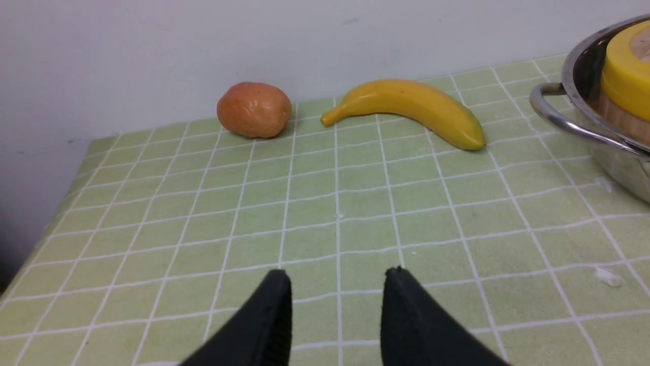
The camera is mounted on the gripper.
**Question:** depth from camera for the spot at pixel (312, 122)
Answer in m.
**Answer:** I'd say 0.52 m.

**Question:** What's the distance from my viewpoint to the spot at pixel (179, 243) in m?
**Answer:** Roughly 0.40 m.

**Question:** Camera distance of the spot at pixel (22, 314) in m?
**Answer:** It's 0.36 m away.

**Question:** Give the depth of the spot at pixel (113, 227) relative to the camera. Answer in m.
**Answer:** I'd estimate 0.43 m.

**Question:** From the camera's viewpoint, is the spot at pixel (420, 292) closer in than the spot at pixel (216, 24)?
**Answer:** yes

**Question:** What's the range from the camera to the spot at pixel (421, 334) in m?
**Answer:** Maybe 0.08 m.

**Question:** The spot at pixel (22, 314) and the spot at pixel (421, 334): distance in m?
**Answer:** 0.39 m

